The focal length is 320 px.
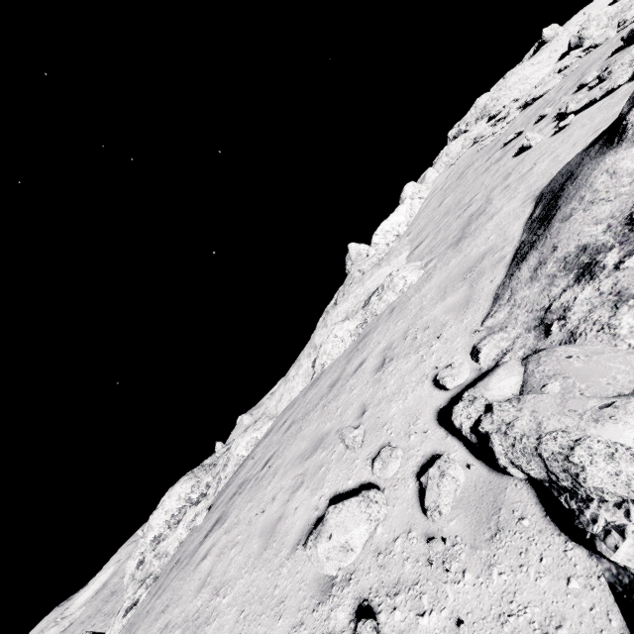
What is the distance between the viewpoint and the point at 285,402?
13.2 metres

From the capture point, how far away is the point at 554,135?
444 inches

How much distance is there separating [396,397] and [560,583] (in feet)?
11.4

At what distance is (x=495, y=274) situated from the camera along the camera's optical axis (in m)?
6.57

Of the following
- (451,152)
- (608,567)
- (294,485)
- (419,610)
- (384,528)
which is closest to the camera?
(608,567)

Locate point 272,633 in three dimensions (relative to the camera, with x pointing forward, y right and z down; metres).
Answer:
(4.02, -0.56, 4.01)

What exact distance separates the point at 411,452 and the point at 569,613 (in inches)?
91.3

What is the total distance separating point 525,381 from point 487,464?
40.3 inches

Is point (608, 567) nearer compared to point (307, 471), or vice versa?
point (608, 567)

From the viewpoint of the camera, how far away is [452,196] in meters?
16.5

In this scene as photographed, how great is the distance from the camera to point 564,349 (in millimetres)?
3502

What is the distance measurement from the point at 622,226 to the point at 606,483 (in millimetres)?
3383

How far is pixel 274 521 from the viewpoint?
5984 mm

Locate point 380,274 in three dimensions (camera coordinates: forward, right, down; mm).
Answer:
(14438, 2910, -1917)

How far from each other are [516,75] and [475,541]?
273ft

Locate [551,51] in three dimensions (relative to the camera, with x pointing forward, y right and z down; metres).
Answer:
(57.84, 42.75, -48.53)

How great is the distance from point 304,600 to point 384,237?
2050 centimetres

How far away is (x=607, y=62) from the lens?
13758 mm

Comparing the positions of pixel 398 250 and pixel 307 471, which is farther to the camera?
pixel 398 250

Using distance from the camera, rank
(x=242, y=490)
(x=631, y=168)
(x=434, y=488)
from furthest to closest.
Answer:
(x=242, y=490) > (x=631, y=168) > (x=434, y=488)

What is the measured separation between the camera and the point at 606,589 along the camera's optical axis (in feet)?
7.38

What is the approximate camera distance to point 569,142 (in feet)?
31.0

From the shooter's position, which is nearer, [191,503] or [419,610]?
[419,610]
